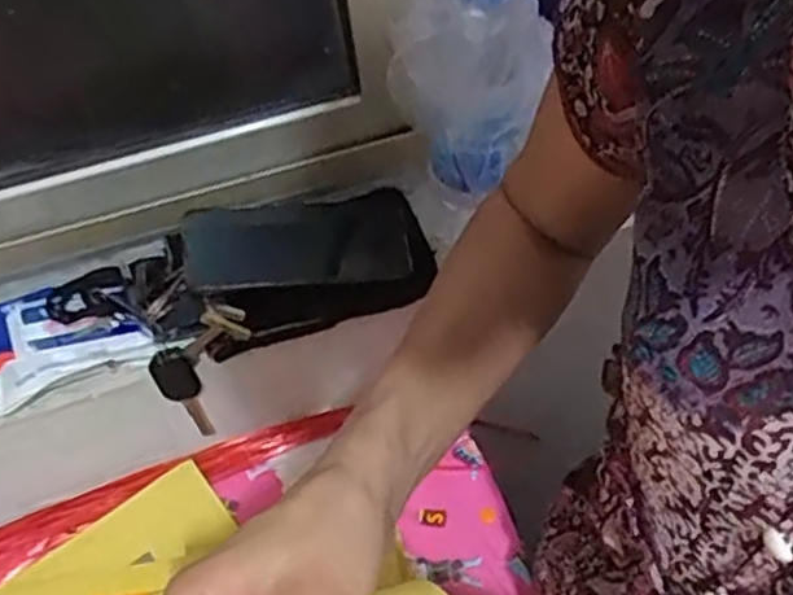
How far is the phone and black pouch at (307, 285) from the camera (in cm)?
66.7
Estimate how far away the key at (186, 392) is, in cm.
66.4
